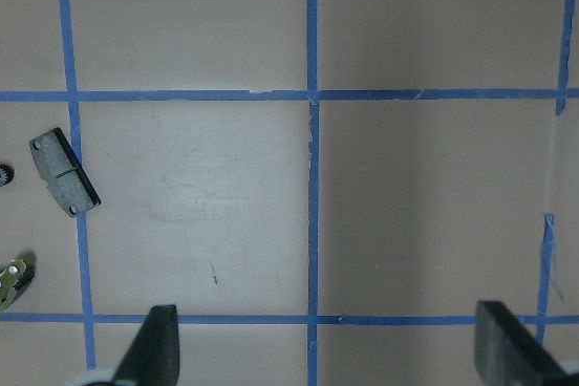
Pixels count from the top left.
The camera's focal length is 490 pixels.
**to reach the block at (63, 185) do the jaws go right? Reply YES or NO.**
NO.

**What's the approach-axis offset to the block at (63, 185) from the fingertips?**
32.8 centimeters.

